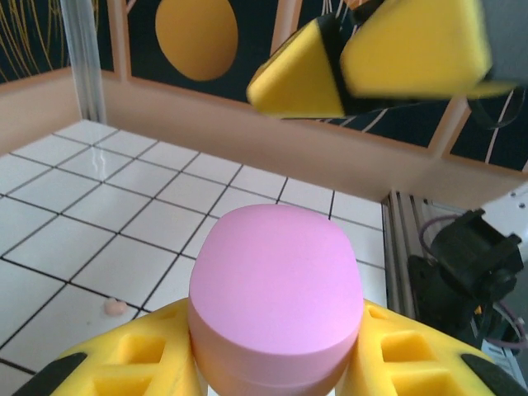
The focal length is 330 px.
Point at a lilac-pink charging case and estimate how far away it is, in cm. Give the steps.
Location: (275, 296)
Opposite edges: (189, 300), (362, 300)
Size in pixels = 362 − 189 = 173 px
Real size ≈ 3.6 cm
Distance from the camera = focal length × real size ÷ size in pixels = 330 × 3.6 ÷ 173 = 6.9 cm
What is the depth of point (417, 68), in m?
0.096
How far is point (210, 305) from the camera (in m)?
0.065
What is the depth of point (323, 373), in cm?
6.3
